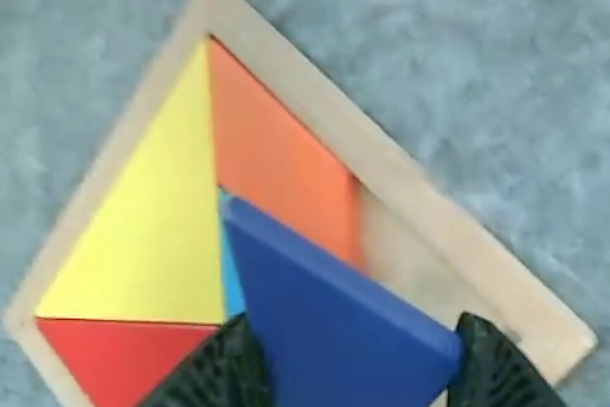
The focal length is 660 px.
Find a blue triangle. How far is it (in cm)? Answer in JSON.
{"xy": [360, 360], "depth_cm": 11.3}
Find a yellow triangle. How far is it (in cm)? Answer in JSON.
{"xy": [145, 263], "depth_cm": 17.2}
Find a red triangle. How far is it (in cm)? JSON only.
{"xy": [118, 360], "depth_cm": 17.7}
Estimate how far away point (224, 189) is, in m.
0.16
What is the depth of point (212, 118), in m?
0.16
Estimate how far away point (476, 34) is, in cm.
13.9
